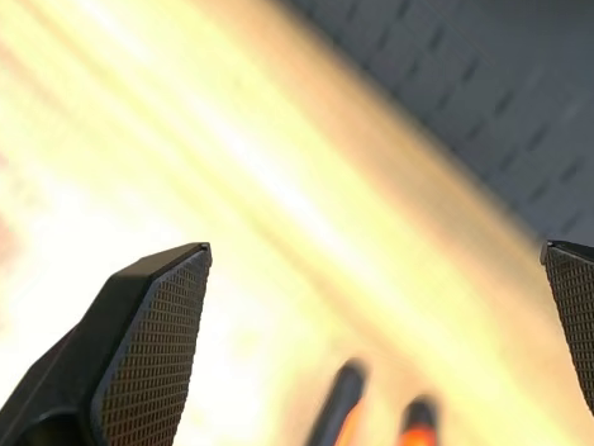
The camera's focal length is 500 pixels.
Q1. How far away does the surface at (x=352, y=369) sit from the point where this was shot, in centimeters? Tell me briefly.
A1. Looking through the camera, the surface at (x=352, y=369) is about 23.2cm away.

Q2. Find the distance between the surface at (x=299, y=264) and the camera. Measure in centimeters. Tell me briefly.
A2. The depth of the surface at (x=299, y=264) is 25.0cm.

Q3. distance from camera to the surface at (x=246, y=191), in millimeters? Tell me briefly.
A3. The camera sees the surface at (x=246, y=191) at a depth of 257mm.

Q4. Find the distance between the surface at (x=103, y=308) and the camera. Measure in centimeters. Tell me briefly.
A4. From the lens, the surface at (x=103, y=308) is about 7.3cm away.

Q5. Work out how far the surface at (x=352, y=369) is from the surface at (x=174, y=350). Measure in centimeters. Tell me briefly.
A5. The surface at (x=174, y=350) lies at a distance from the surface at (x=352, y=369) of about 16.2cm.

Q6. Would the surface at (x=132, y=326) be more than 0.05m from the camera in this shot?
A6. Yes

